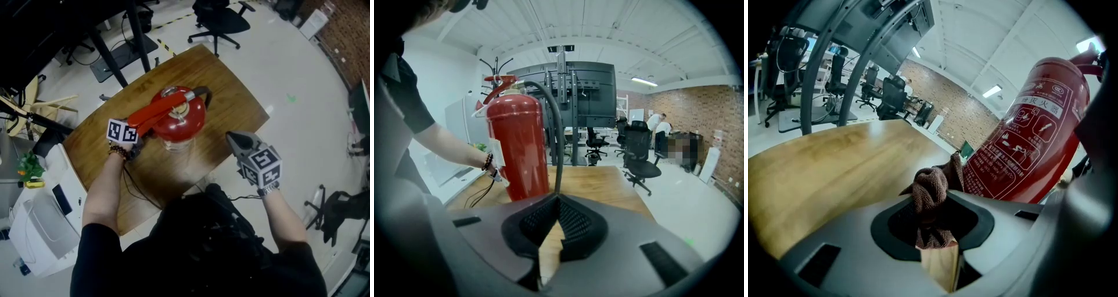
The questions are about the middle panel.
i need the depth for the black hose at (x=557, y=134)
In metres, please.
around 0.177 m
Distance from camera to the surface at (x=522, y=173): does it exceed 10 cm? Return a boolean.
true
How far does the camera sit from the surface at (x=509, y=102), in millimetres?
around 125 mm
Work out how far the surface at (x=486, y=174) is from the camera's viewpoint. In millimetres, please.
around 545 mm
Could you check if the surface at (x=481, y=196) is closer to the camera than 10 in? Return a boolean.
false
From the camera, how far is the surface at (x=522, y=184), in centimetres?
around 17.4 cm
